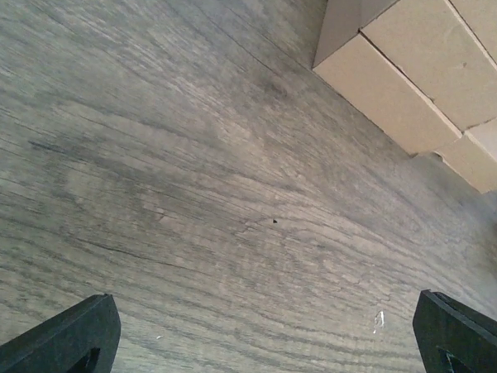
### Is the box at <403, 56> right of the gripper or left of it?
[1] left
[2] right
2

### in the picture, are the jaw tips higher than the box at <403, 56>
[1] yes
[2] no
2

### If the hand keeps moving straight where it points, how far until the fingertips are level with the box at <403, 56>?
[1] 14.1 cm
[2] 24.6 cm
2

